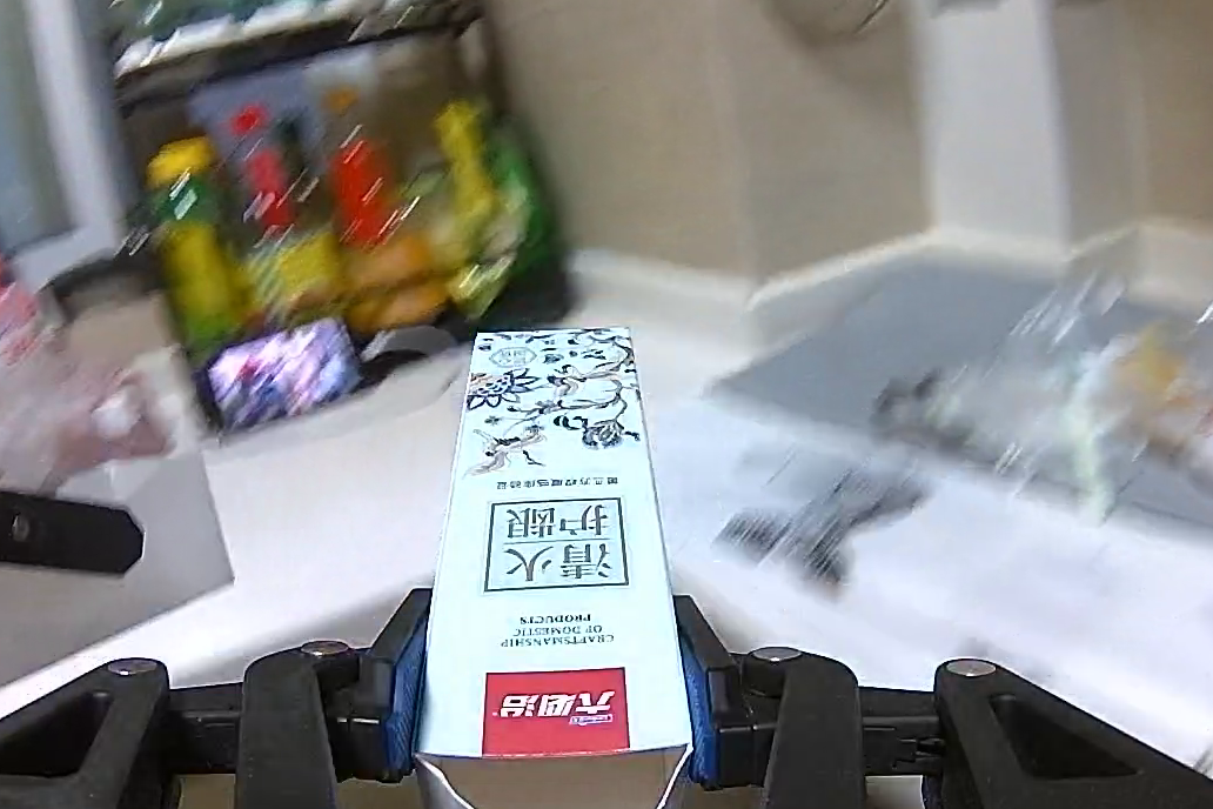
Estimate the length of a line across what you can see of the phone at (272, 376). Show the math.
Real span ~ 15.7 cm
Edges: (202, 397), (357, 353)
Span in the image = sqrt((357 - 202)**2 + (397 - 353)**2) = 161 px
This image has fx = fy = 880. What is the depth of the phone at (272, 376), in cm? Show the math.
Distance = focal length * real span / span in the image = 880 * 15.7 / 161 = 85.8 cm
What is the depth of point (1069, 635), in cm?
29.3
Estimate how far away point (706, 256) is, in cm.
72.4
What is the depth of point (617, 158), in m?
0.798
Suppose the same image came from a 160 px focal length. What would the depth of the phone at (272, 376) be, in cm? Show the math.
Distance = focal length * real span / span in the image = 160 * 15.7 / 161 = 15.6 cm
